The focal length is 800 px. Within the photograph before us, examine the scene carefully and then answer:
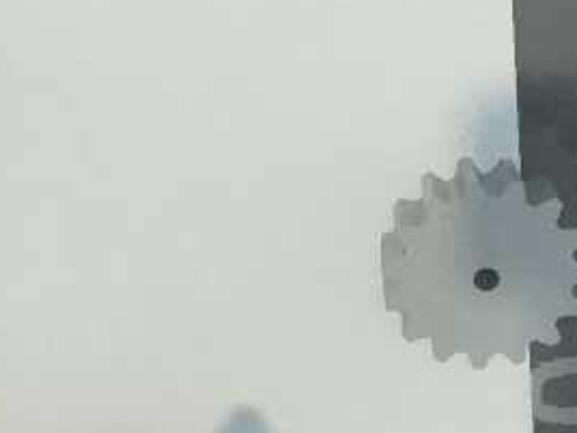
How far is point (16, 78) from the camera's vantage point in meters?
0.18

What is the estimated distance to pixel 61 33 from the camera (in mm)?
176

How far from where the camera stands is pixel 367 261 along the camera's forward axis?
0.19m

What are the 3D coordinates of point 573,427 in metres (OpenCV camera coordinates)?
(0.074, 0.054, 0.200)

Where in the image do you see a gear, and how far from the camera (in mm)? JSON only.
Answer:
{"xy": [472, 242], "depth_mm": 166}

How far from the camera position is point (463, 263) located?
168mm

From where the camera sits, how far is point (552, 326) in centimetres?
17.2

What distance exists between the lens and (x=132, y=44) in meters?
0.17

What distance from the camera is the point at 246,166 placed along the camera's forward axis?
0.18 m

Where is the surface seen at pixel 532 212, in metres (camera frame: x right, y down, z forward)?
(0.051, -0.001, 0.163)

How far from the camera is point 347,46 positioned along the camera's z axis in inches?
6.71
